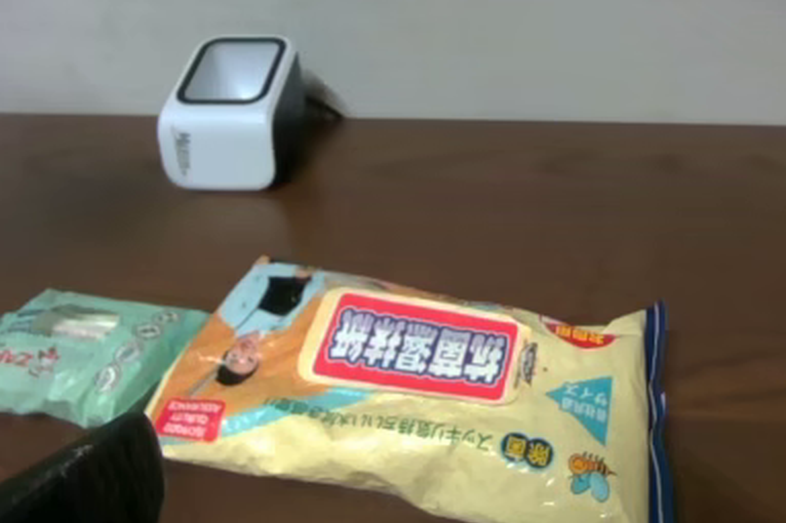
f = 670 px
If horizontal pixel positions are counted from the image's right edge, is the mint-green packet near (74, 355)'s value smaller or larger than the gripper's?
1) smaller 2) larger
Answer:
2) larger
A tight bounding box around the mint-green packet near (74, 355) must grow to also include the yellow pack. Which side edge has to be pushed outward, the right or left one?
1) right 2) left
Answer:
1) right
